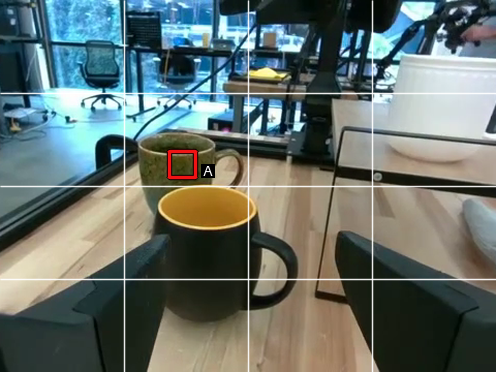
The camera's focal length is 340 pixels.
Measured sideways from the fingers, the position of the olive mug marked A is 6 cm to the left.
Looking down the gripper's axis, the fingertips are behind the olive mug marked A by 31 cm.
